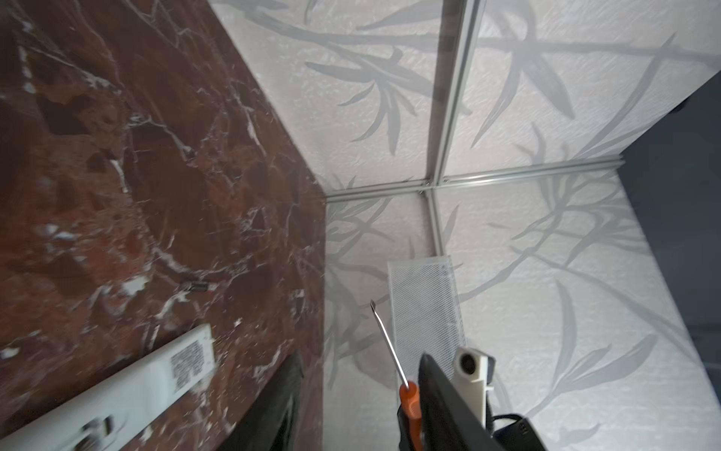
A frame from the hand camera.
Tell me whether the hand should shift up or down, as the wrist camera sees it, to point at the orange screwdriver.
Down, toward the orange screwdriver.
Project the fingertip-to-orange screwdriver vector onto the approach axis: how long is it?
8 centimetres ahead.
Which direction, left or right, aligns the end effector with the orange screwdriver?
The orange screwdriver? right.
